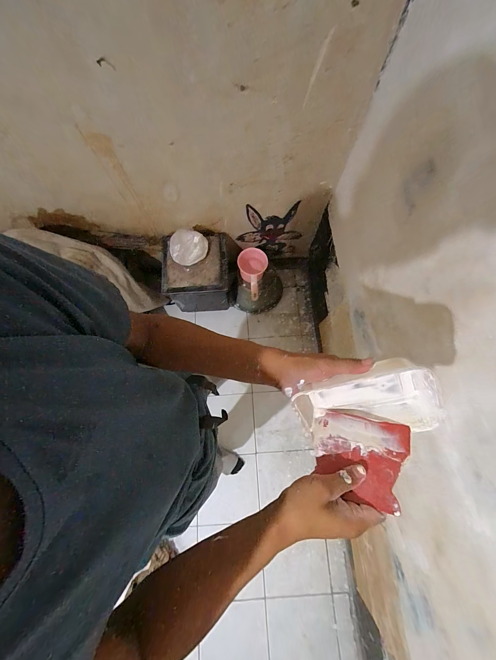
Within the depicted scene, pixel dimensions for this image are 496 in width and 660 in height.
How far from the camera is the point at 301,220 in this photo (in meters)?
1.157

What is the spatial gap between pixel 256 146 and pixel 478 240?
2.140ft

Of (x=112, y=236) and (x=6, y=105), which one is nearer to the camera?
(x=6, y=105)

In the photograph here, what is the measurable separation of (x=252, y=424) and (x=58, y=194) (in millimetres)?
1230

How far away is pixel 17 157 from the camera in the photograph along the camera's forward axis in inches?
29.58

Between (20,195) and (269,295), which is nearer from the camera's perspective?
(20,195)

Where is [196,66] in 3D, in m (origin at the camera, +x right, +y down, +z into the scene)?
(-0.114, -0.586, 0.573)

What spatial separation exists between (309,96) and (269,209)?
0.392m

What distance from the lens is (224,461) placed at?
3.924 ft

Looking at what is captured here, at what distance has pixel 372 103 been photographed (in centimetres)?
68.9

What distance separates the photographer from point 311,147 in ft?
2.792

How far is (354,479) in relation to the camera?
1.065 feet

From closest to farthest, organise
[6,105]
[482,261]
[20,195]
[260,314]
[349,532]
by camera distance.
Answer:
[349,532] → [482,261] → [6,105] → [20,195] → [260,314]

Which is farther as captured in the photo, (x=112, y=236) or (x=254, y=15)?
(x=112, y=236)

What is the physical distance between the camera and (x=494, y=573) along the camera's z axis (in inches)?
17.19

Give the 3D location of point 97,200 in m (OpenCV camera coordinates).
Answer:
(-0.527, -0.454, 0.903)

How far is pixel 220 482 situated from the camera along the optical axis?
1.241m

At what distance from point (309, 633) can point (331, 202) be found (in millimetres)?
1798

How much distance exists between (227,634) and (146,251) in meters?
1.707

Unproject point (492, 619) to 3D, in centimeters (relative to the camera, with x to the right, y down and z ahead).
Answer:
(42.3, 50.0, 44.6)

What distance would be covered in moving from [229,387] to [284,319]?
1.554 feet

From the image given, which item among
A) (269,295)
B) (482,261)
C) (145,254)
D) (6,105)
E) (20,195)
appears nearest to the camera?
(482,261)

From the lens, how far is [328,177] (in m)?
0.967
